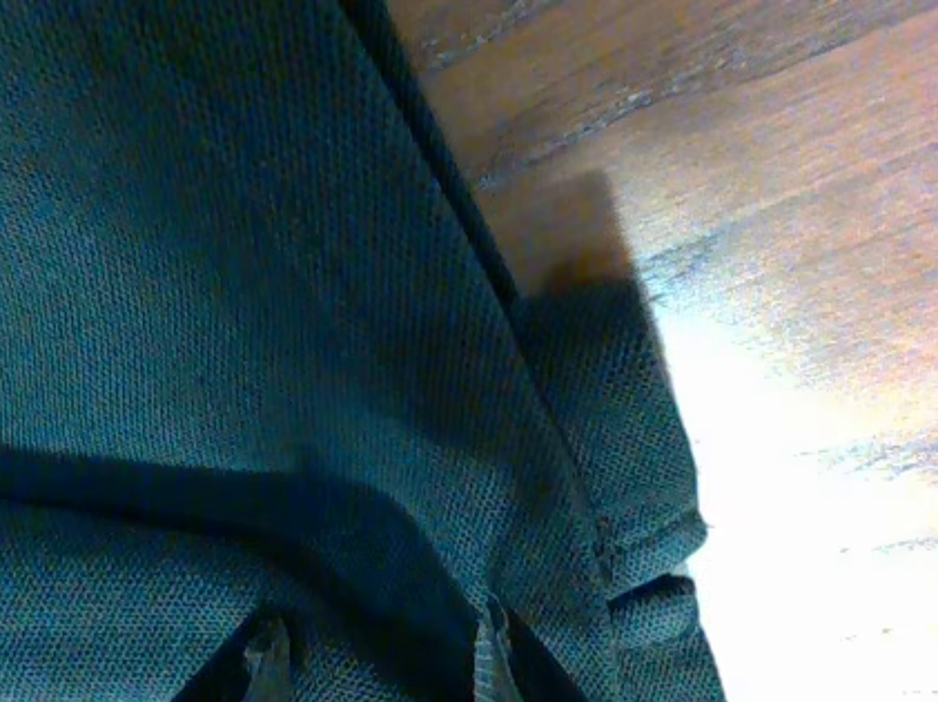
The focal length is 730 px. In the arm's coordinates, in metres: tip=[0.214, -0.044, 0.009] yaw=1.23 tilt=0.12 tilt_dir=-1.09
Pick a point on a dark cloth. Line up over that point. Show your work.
Dark cloth: at (130, 386)
Spot straight below the gripper: (391, 582)
Offset right in the image ≈ -0.037 m
Offset up in the image ≈ 0.028 m
Image right, in the arm's axes = (cos(yaw), sin(yaw)) = (cos(1.23), sin(1.23)) = (0.334, 0.942)
Image up, in the arm's axes = (-sin(yaw), cos(yaw)) = (-0.942, 0.334)
Move = offset right · image right + offset up · image up = -0.037 · (0.334, 0.942) + 0.028 · (-0.942, 0.334) = (-0.039, -0.026) m
Goal = tip + move = (0.214, -0.044) + (-0.039, -0.026) = (0.175, -0.070) m
Length of the move = √((-0.039)² + (-0.026)²) = 0.047 m
Lined up before moving (within 0.02 m)? 0.047 ≥ 0.02, so no
